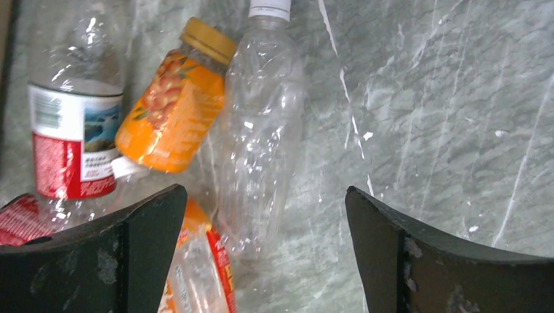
Q1. Can you tell me if the small orange bottle @ 162,132 is too wide for a gripper that opens to 2 centimetres? Answer in JSON.
A1. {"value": true}

Q2. Does the white cap @ 125,167 need to be pushed right or left to be horizontally centred in the photo? Answer in JSON.
A2. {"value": "right"}

Q3. left or right: which way must the small orange bottle @ 162,132 shift to be centred horizontally in the frame? Answer in JSON.
A3. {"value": "right"}

